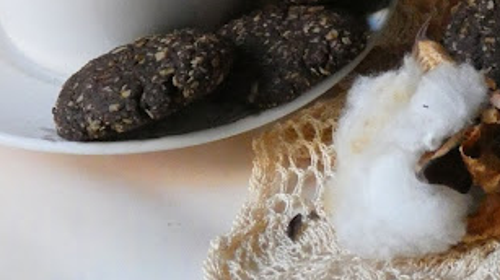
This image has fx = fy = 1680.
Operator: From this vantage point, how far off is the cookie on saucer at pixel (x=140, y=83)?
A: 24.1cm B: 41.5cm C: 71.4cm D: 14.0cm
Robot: B: 41.5cm
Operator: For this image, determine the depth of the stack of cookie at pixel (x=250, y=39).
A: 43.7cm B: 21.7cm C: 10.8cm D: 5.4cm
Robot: A: 43.7cm
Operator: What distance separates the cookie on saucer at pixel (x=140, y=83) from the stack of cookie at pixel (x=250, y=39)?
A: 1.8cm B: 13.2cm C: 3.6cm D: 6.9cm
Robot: C: 3.6cm
